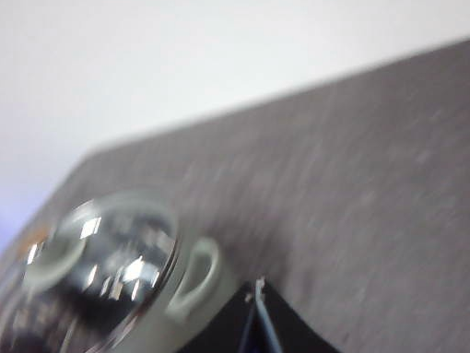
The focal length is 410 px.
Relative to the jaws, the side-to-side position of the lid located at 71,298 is 0.22m left.
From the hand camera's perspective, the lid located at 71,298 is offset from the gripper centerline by 0.20m down.
